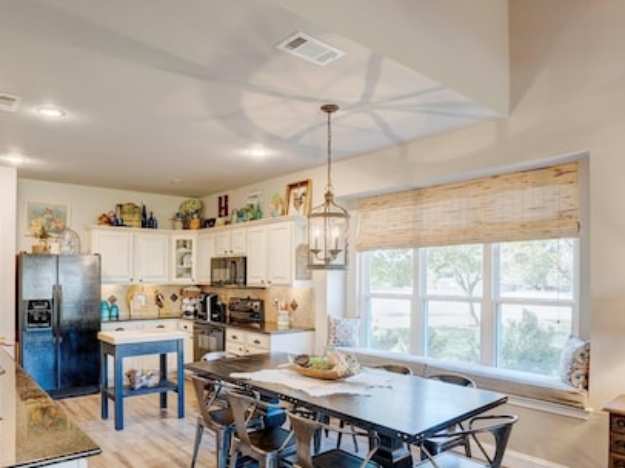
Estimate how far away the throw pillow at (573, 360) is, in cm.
340.2
